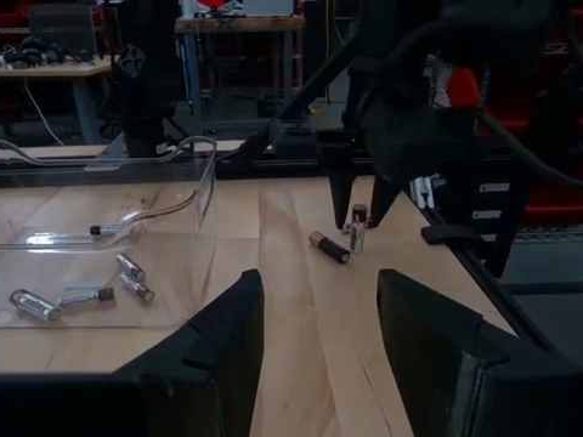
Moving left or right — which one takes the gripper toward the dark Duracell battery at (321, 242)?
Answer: right
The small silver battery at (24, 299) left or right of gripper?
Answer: left
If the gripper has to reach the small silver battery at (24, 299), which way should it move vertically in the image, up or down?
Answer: down
